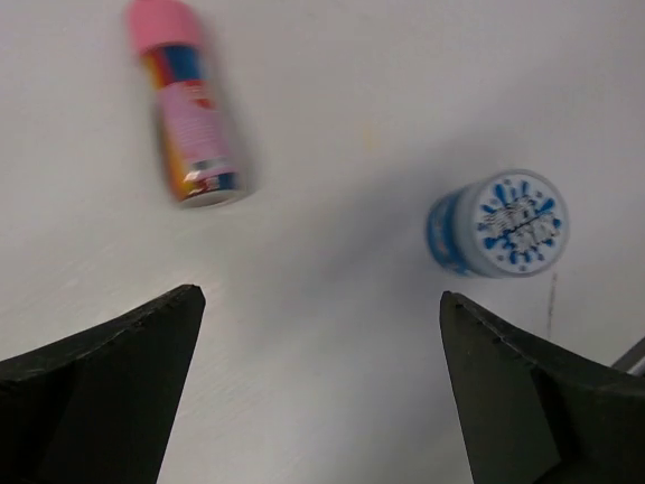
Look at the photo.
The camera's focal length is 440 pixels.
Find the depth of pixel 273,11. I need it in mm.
312 millimetres
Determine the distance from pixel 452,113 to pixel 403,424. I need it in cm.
22.7 centimetres
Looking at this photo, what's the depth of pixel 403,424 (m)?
0.303 metres
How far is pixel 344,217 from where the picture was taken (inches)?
12.1 inches
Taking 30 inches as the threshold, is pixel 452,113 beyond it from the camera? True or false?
false
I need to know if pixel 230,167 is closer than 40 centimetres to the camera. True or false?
true
